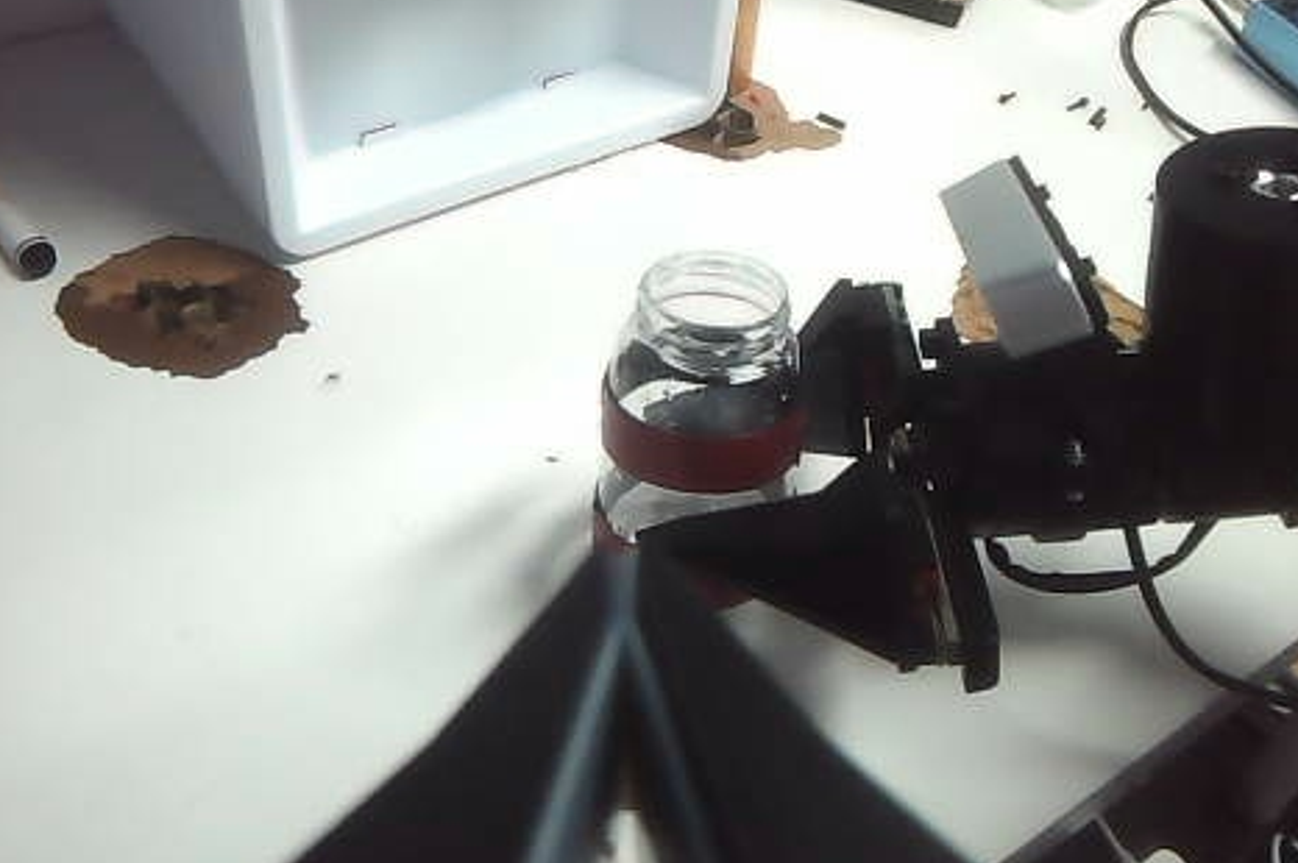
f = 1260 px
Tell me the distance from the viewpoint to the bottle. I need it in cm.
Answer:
37.5cm, roughly.
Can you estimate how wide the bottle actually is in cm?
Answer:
I'd say 6.0cm.
